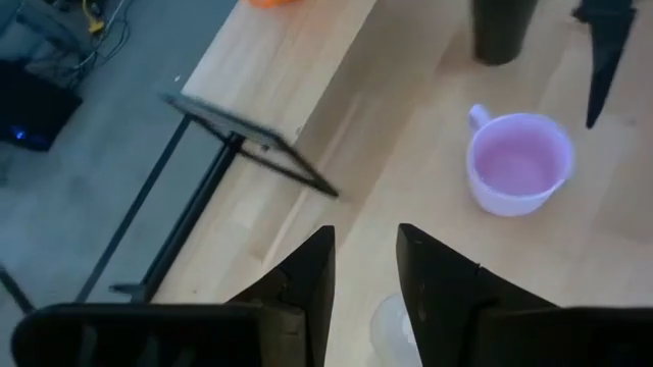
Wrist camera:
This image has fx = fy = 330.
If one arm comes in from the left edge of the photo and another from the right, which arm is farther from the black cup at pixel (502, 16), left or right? left
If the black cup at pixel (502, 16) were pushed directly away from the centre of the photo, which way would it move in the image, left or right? right
